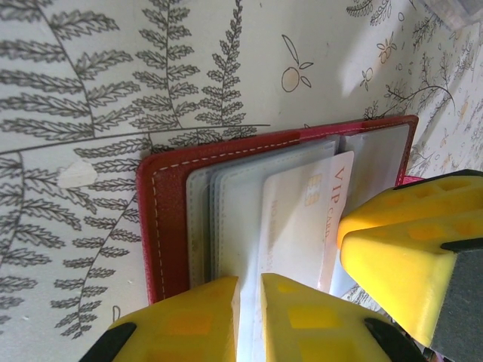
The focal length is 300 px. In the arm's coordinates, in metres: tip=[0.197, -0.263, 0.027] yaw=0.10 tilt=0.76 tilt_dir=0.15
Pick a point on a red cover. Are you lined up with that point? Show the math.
Red cover: pixel (163, 173)
Going straight down, the gripper lands at: (242, 283)
Error right in the picture ≈ -0.020 m
Error up in the picture ≈ 0.044 m
Picture right, in the arm's axes = (cos(yaw), sin(yaw)) = (cos(0.10), sin(0.10)) = (0.995, 0.100)
Picture up, in the arm's axes = (-sin(yaw), cos(yaw)) = (-0.100, 0.995)
Move = error right × picture right + error up × picture up = -0.020 × (0.995, 0.100) + 0.044 × (-0.100, 0.995) = (-0.024, 0.042) m
New position = tip + move = (0.197, -0.263) + (-0.024, 0.042) = (0.173, -0.221) m
Length of the move = √((-0.024)² + 0.042²) = 0.048 m
Lined up (within 0.02 m)? 0.048 ≥ 0.02, so no
